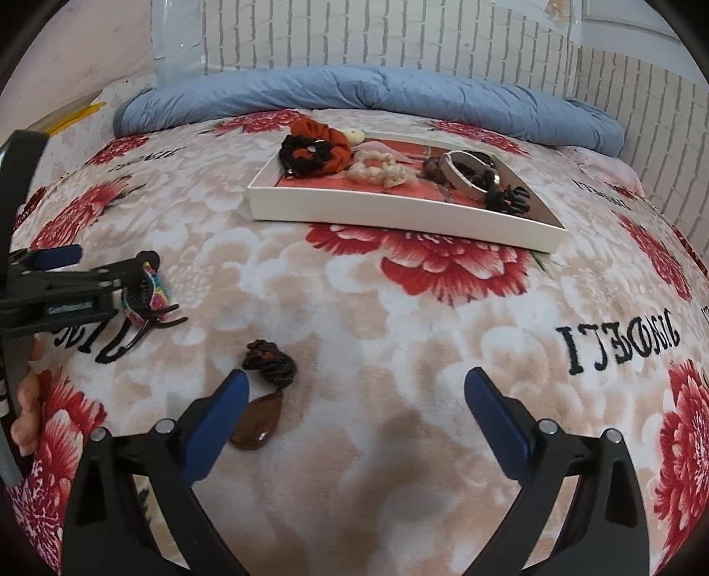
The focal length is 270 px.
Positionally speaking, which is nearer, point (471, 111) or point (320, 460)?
point (320, 460)

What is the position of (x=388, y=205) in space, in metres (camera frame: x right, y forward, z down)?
(0.029, 0.227, -0.073)

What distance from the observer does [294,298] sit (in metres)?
0.186

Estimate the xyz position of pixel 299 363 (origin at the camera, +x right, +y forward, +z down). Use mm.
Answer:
(-32, 152, 42)

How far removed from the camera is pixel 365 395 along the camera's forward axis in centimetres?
14.0

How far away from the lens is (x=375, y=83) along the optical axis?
2.083 feet

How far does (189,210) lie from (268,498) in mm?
284

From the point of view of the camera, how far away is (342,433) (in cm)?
12.5

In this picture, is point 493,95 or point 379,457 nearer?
point 379,457

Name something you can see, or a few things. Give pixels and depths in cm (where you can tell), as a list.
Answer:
- rolled blue duvet (377, 95): 64.9 cm
- white tray (399, 219): 23.7 cm
- white brick-pattern wall (377, 35)
- amber teardrop pendant (257, 420): 12.4 cm
- cream band (461, 180)

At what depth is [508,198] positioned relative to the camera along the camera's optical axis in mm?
255

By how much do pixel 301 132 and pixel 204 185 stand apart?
0.466 ft

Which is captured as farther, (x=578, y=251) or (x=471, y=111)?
(x=471, y=111)

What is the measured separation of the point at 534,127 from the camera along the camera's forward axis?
0.641m

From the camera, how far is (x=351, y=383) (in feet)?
0.476

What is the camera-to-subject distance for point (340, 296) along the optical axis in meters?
0.189

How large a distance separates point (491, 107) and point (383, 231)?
30.10 inches

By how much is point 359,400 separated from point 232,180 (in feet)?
1.007
